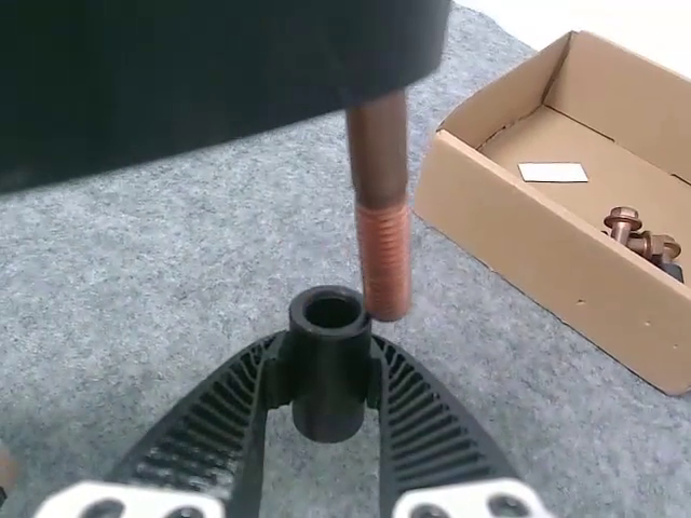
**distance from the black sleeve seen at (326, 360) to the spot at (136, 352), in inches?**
6.9 inches

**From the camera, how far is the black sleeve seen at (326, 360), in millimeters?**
111 millimeters

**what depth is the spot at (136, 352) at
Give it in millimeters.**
249 millimeters

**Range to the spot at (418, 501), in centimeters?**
7.2 centimeters

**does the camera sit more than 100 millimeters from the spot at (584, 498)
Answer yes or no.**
Yes

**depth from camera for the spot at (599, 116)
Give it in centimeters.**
39.2 centimeters

